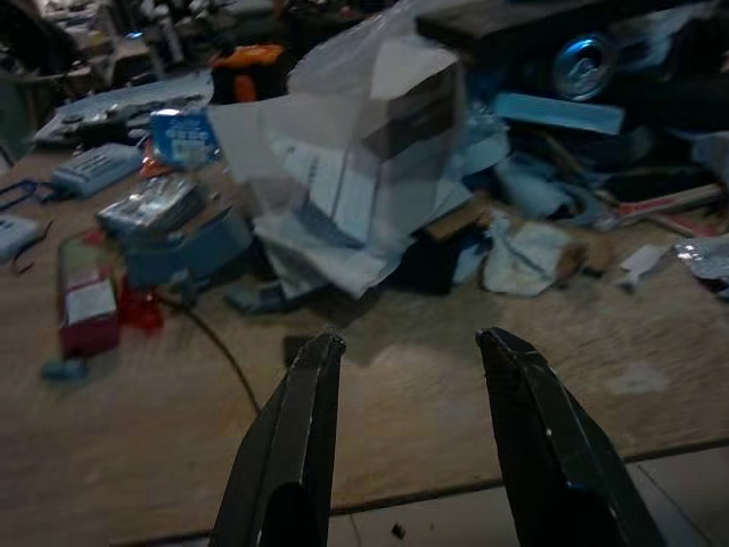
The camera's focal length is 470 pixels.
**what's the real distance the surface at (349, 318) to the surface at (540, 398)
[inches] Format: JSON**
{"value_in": 9.7}

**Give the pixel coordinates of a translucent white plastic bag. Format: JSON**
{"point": [366, 148]}

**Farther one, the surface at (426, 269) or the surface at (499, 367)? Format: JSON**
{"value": "surface at (426, 269)"}

